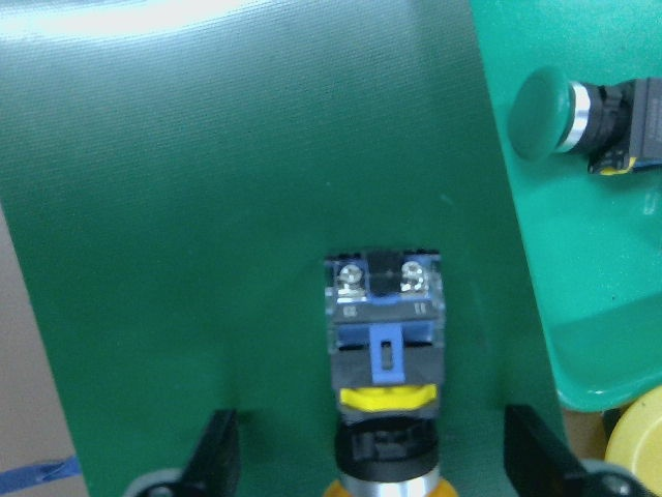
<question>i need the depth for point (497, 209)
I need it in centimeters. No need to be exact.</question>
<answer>About 15 centimetres.</answer>
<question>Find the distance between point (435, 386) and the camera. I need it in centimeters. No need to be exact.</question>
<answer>About 13 centimetres.</answer>
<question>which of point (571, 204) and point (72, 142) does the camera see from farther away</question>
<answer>Point (571, 204).</answer>
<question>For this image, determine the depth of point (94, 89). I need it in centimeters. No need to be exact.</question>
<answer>About 14 centimetres.</answer>
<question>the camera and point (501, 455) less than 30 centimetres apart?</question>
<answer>Yes.</answer>
